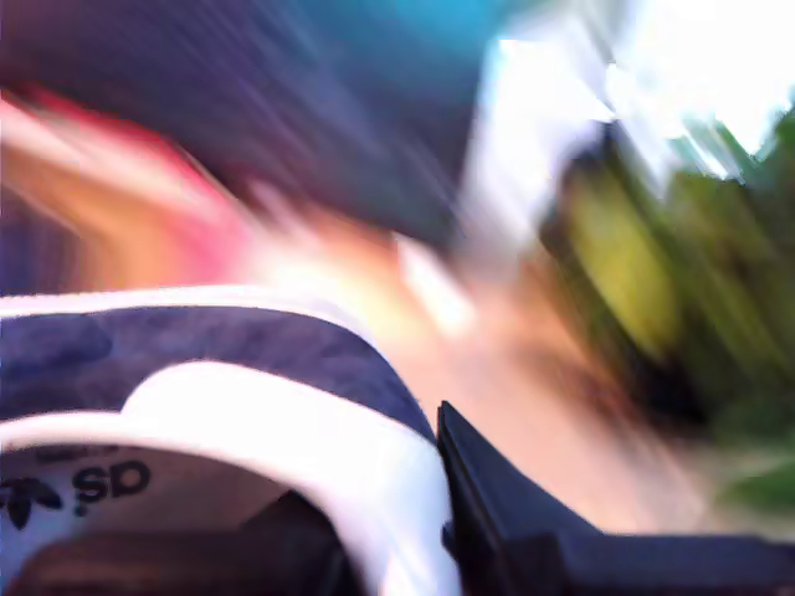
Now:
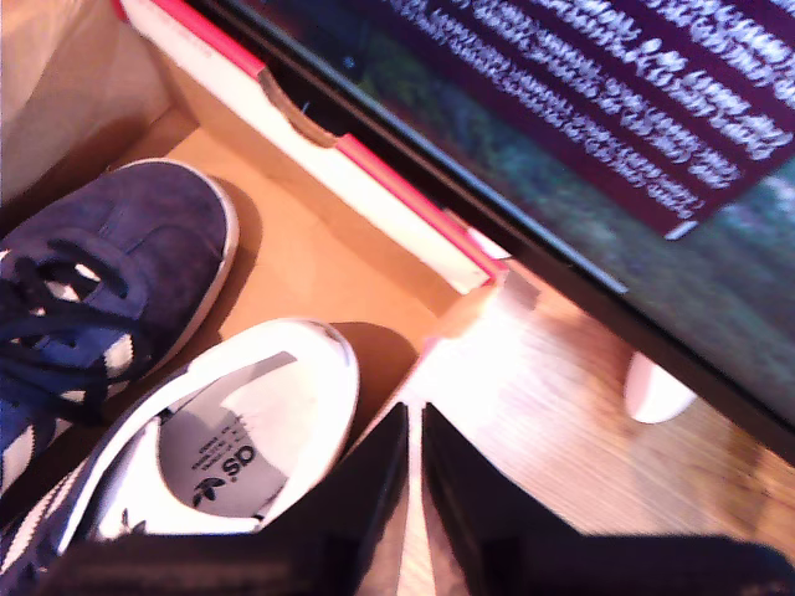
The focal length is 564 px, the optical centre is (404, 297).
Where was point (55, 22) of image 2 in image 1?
out of view
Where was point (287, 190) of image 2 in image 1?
[140, 215]
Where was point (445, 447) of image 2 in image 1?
on the gripper
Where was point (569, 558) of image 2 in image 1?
on the gripper
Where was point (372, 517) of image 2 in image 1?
on the gripper
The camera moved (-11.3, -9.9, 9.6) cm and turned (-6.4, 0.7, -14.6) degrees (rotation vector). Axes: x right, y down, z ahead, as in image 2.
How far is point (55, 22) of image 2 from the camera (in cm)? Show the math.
Match in image 1: out of view, so can't triangulate
Depth: about 24.4 cm
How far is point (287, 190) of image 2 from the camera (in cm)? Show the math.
Match in image 1: (140, 215)
Lens distortion: small
Without the rotation = (140, 215) rotated by (6.4, -0.7, 14.6) degrees = (162, 81)
Shift in x = 162 - 287 = -125 px
Pixels from centre = 162 - 404 = -242 px
Depth = (focal length * move right - pixels from centre * move ahead) / shift = (564 * (-11.3) - (-242) * 9.6) / (-125) = (-6373.2 - (-2323.2)) / (-125) = -4050 / (-125) = 32.4 cm
